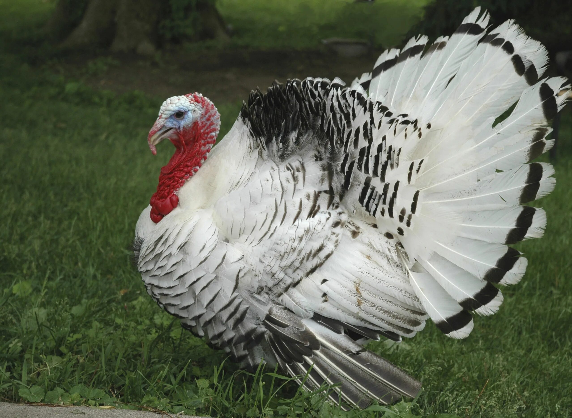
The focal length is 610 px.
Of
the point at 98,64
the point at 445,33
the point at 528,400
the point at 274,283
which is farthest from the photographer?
the point at 98,64

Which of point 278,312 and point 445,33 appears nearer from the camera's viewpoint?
point 278,312

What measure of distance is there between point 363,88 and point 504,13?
22.7 feet

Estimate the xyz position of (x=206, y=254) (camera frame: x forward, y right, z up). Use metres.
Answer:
(2.61, -0.34, -0.20)

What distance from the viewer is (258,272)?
2.61 meters

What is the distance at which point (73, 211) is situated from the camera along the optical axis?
16.5 ft

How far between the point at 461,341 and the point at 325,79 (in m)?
1.91

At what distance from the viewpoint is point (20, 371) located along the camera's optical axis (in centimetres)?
294

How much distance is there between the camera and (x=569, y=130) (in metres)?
8.75

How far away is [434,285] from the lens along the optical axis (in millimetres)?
2748

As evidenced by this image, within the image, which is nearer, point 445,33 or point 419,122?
point 419,122

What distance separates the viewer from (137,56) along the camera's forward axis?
11.2 metres

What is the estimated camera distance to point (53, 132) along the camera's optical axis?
298 inches

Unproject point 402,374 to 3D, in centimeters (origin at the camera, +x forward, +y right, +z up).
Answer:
(271, 52, -73)

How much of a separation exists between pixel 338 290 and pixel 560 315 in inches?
80.4

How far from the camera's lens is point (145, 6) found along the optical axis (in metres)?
11.3

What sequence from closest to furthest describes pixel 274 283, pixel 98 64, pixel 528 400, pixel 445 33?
pixel 274 283, pixel 528 400, pixel 445 33, pixel 98 64

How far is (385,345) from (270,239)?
51.9 inches

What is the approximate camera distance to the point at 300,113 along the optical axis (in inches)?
111

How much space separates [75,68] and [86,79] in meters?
0.63

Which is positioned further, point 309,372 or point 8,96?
point 8,96

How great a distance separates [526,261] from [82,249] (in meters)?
3.03

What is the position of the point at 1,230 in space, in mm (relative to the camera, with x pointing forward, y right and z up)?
(4414, -2049, -154)
